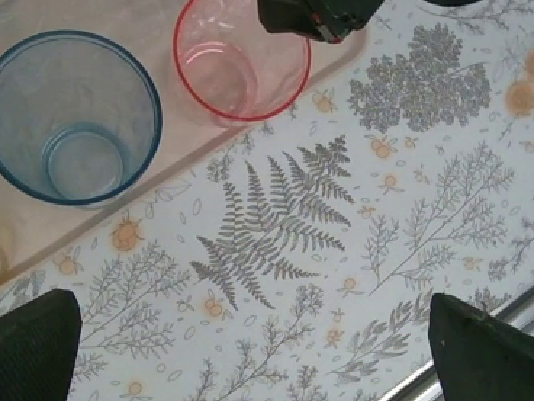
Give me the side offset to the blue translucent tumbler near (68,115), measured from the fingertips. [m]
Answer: 0.122 meters left
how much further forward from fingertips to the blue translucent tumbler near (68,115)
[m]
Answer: 0.218 meters
